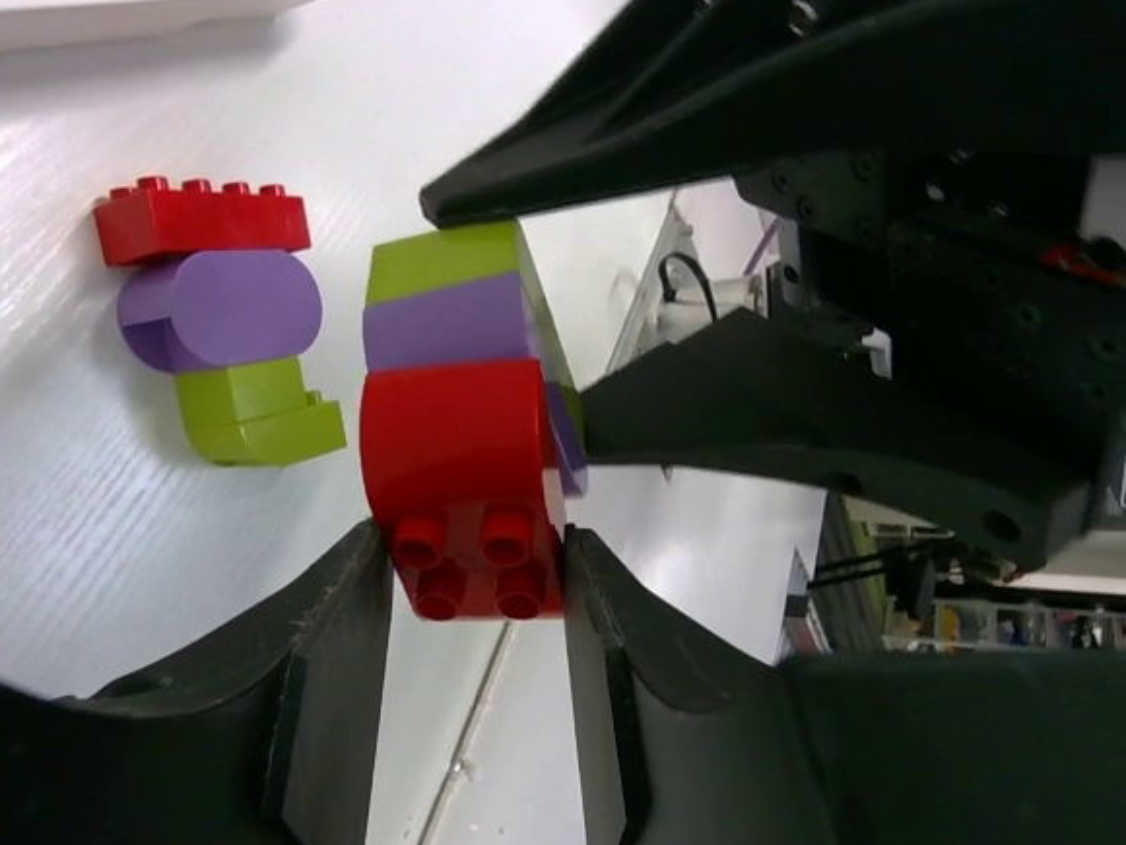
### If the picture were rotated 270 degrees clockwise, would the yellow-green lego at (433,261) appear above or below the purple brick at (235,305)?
above

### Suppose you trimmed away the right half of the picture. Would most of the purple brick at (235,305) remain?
yes

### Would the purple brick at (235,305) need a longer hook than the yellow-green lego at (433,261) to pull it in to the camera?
yes

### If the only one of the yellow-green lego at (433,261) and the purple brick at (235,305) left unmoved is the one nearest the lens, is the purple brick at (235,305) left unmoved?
no

